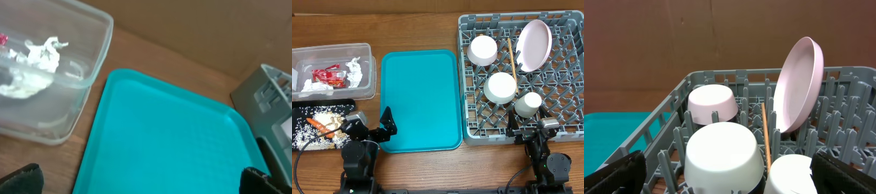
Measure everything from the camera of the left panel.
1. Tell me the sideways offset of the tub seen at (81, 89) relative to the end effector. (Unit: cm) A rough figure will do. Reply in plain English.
Approximately 6cm left.
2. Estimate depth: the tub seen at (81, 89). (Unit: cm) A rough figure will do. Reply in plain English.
About 20cm from the camera.
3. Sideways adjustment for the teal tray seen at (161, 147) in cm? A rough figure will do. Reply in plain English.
Close to 3cm right.
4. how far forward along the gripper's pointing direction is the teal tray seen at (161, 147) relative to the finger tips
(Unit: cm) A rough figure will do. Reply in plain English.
Approximately 18cm.
